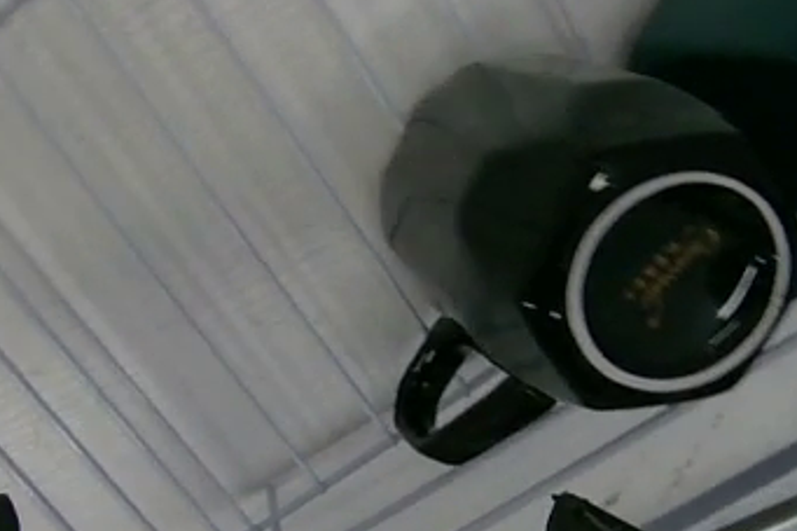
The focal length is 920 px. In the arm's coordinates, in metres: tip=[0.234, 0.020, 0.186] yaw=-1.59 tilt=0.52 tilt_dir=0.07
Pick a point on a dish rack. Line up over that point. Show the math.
Dish rack: pixel (108, 104)
Going straight down, the gripper lands at: (308, 258)
Offset right in the image ≈ -0.067 m
Offset up in the image ≈ 0.051 m
Image right, in the arm's axes = (cos(yaw), sin(yaw)) = (cos(-1.59), sin(-1.59)) = (-0.019, -1.000)
Image up, in the arm's axes = (-sin(yaw), cos(yaw)) = (1.000, -0.019)
Move = offset right × image right + offset up × image up = -0.067 × (-0.019, -1.000) + 0.051 × (1.000, -0.019) = (0.052, 0.066) m
Goal = tip + move = (0.234, 0.020) + (0.052, 0.066) = (0.286, 0.086) m
Distance to move = √(0.052² + 0.066²) = 0.084 m
Already lined up (within 0.02 m)? 0.084 ≥ 0.02, so no
